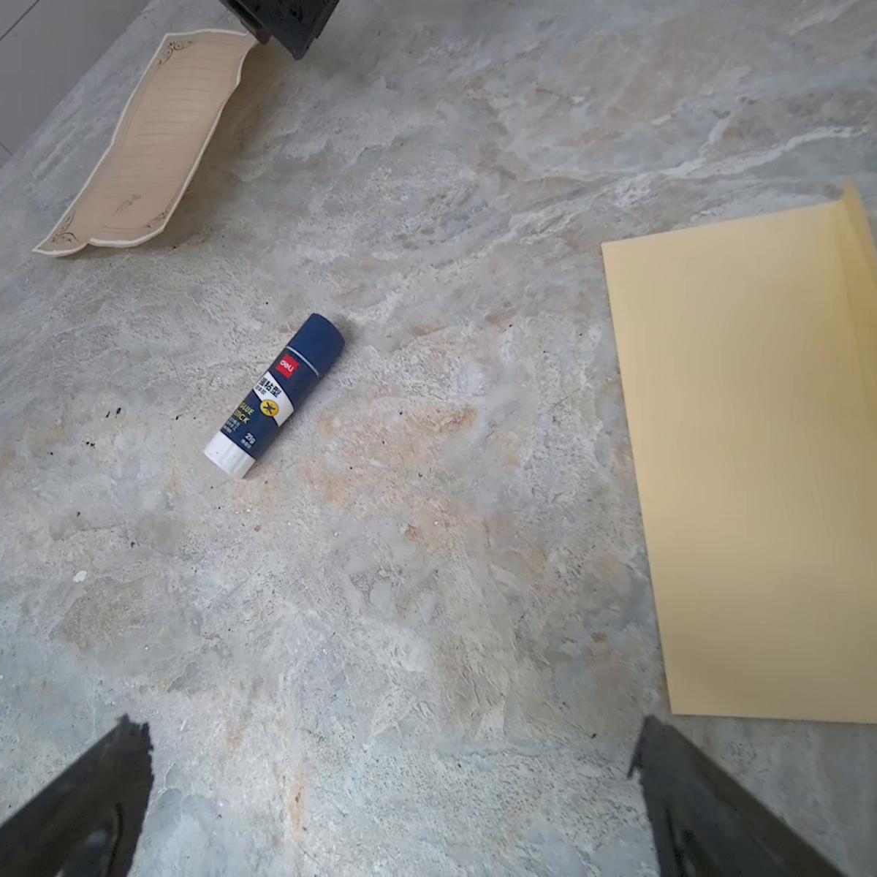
(1) Can you tell me the distance from the gripper's fingers to the plain yellow-tan envelope located at x=846, y=604? Roughly is fine.
Solution: 20 cm
(2) wrist camera vertical offset from the gripper axis to the blue-and-white glue stick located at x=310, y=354
Roughly is fine.
Solution: 2 cm up
(3) Where does the blue-and-white glue stick sit, left or right, with respect to the gripper?
Solution: left
(4) How far ahead of the fingertips, along the approach axis, is the blue-and-white glue stick? Roughly is fine.
Solution: 21 cm
